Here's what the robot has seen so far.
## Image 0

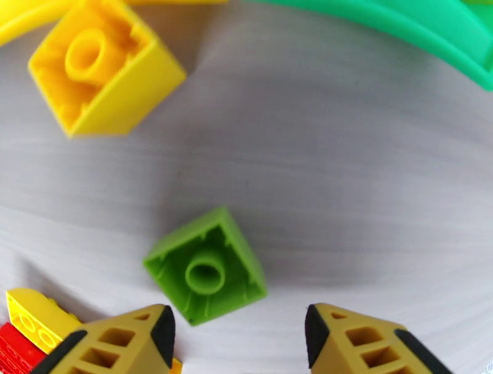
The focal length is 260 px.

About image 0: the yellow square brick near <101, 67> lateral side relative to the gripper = left
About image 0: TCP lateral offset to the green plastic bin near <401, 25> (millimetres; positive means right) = +48
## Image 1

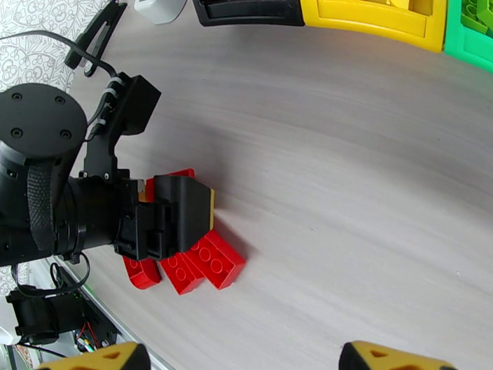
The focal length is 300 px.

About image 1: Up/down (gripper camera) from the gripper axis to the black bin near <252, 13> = up
